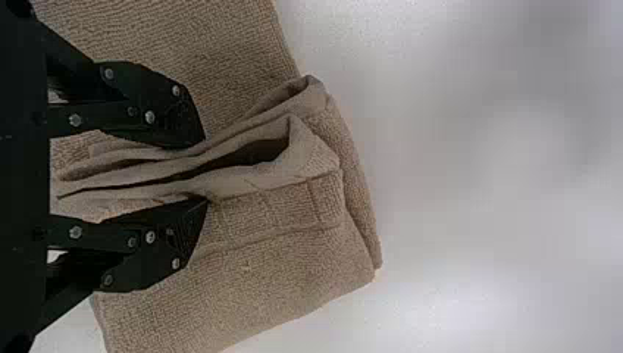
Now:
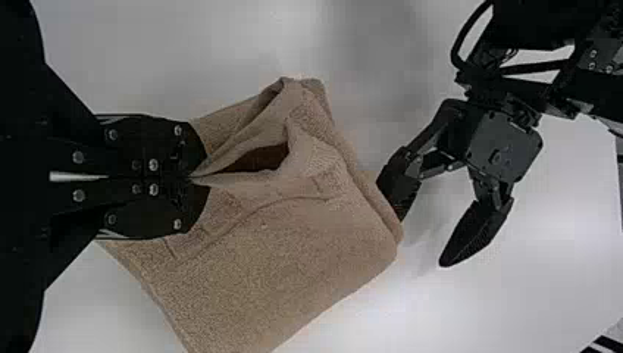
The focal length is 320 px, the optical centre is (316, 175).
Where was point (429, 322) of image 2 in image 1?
[451, 317]
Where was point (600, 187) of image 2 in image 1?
out of view
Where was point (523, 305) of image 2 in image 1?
[596, 321]
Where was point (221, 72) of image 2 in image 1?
out of view
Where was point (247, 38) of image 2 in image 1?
out of view
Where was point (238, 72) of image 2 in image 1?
out of view
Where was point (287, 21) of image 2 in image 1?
out of view
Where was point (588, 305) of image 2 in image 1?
out of view
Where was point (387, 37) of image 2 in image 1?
out of view
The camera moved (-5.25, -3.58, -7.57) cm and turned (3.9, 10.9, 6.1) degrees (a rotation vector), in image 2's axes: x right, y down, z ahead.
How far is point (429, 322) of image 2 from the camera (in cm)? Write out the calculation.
Match in image 1: (451, 317)
Lens distortion: small
Without the rotation = (451, 317) rotated by (-3.9, -10.9, -6.1) degrees = (401, 322)
Shift in x = 401 - 429 = -28 px
Pixels from centre = 401 - 316 = 85 px
Depth = (focal length × move right - pixels from centre × move ahead) / shift = (320 × (-5.25) - 85 × (-7.57)) / (-28) = (-1680 - (-643.45)) / (-28) = -1036.55 / (-28) = 37.0 cm
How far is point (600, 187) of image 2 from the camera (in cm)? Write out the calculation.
Match in image 1: out of view, so can't triangulate
Depth by eye ≈ 50.9 cm
